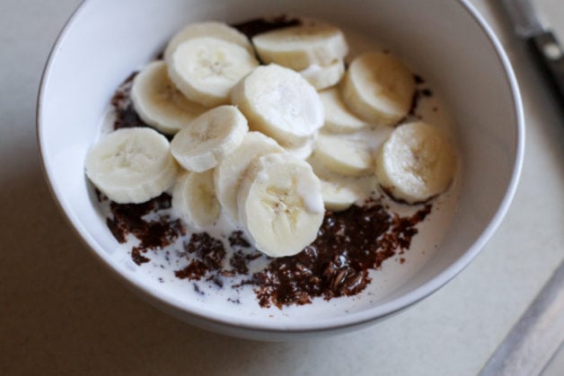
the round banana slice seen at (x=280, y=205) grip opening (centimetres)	3.2
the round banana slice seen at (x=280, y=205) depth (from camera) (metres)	0.312
